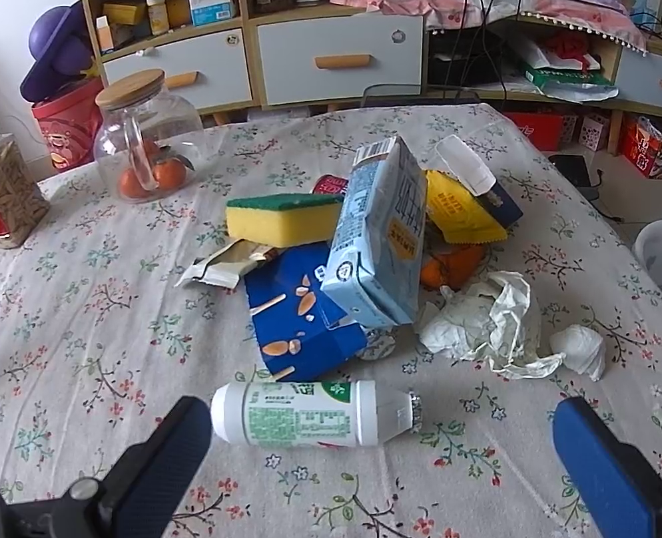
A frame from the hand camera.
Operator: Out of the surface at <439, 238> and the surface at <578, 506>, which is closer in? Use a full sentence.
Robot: Between the surface at <578, 506> and the surface at <439, 238>, the nearer to the camera turns out to be the surface at <578, 506>.
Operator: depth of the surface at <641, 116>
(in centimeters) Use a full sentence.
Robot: Relative to the camera, the surface at <641, 116> sits at a depth of 92.0 cm.
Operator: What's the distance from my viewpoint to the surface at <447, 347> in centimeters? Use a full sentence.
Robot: The picture puts the surface at <447, 347> at a depth of 25.0 cm.
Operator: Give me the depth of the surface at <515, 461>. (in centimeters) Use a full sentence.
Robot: The surface at <515, 461> is at a depth of 19.9 cm.
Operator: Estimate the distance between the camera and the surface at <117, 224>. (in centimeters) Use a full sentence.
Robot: Measured from the camera, the surface at <117, 224> is 40.5 cm away.
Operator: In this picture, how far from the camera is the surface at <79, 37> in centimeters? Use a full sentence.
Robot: Judging by eye, the surface at <79, 37> is 76.9 cm from the camera.
